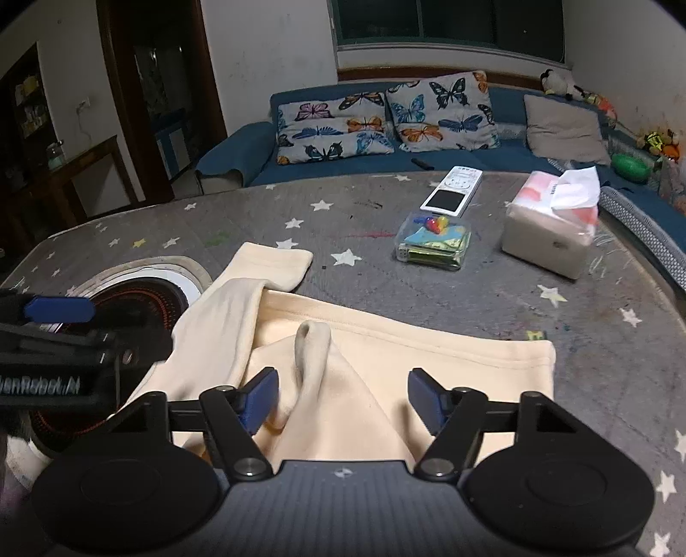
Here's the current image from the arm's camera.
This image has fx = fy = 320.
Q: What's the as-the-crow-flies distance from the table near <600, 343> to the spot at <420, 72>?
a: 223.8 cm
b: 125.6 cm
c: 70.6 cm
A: a
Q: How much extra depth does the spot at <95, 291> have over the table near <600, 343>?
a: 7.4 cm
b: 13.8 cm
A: b
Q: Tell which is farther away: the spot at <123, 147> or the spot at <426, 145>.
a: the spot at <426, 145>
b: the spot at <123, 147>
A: b
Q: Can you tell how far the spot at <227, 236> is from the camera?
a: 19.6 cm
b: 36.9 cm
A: b
